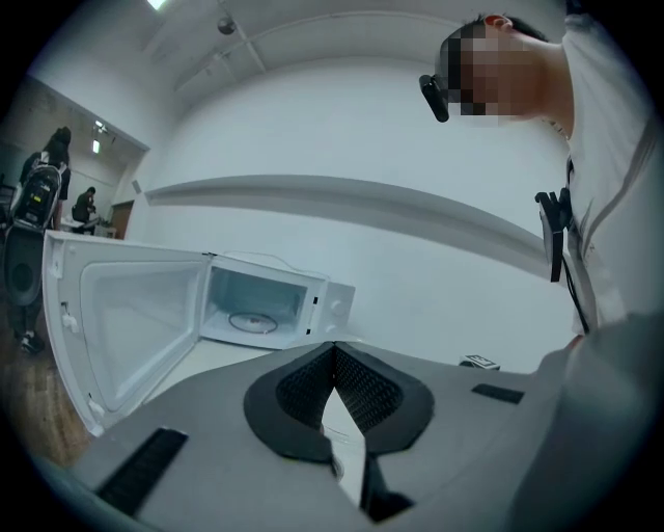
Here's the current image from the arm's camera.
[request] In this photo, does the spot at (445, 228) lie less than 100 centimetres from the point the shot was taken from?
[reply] Yes
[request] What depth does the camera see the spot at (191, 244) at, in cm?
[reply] Somewhere near 106.5 centimetres.
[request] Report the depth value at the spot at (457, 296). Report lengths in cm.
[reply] Roughly 67.0 centimetres.
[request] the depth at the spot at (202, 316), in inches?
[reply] The depth is 14.0 inches.
